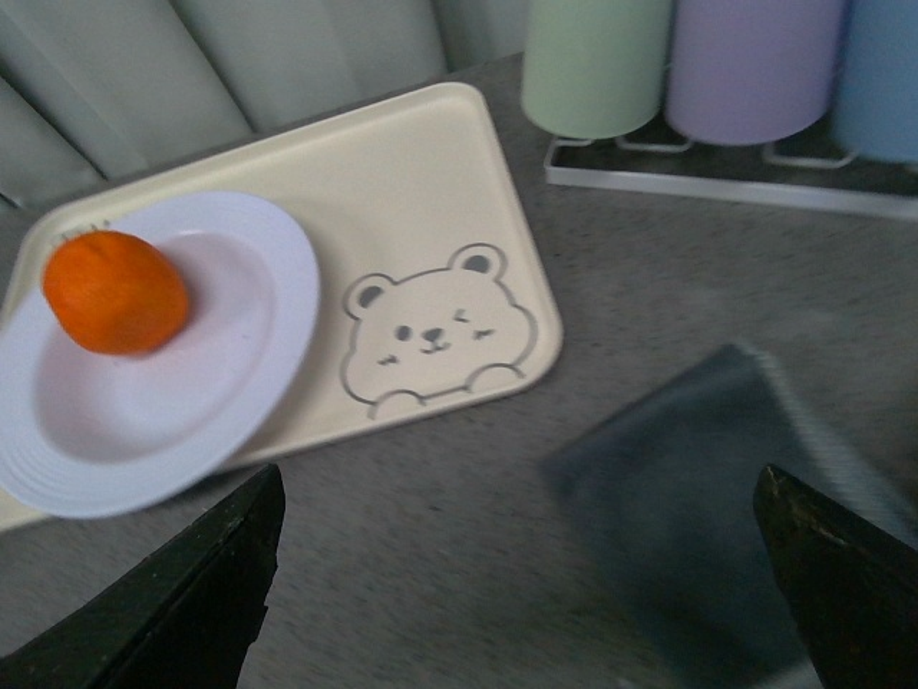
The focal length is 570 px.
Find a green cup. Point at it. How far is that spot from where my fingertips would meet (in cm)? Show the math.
Where the fingertips would meet: pixel (504, 480), depth ≈ 10.0 cm
Green cup: pixel (594, 65), depth ≈ 28.6 cm
Ahead = object depth - fingertip depth = 28.6 - 10.0 = 18.6 cm
Right of the fingertips ≈ 6.0 cm
Down from the fingertips ≈ -16.7 cm
Straight-line distance = √(ahead² + right² + down²) = √(18.6² + 6.0² + (-16.7)²) = 25.7 cm
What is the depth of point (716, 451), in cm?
25.9
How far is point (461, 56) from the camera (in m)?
0.467
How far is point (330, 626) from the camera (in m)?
0.269
